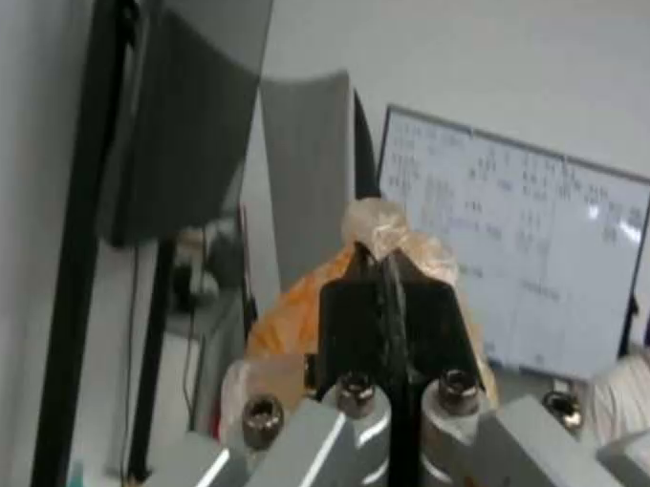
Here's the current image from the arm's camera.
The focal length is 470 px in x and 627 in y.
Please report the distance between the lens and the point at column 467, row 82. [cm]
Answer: 261 centimetres
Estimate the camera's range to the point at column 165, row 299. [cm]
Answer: 124 centimetres
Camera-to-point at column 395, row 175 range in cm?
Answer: 251 centimetres
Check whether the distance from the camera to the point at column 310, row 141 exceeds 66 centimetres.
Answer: Yes
